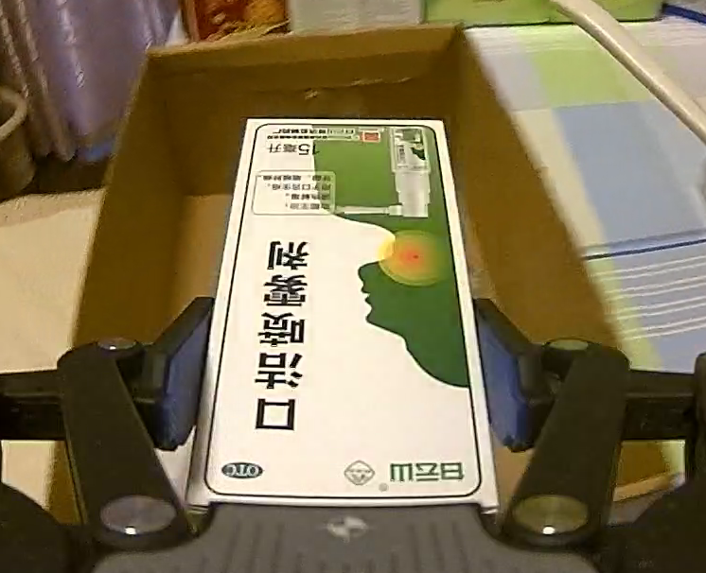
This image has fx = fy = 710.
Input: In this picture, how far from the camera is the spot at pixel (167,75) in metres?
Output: Approx. 0.436 m.
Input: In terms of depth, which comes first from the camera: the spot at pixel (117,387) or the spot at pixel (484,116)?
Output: The spot at pixel (117,387).
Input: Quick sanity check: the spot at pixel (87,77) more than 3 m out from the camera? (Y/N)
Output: N.
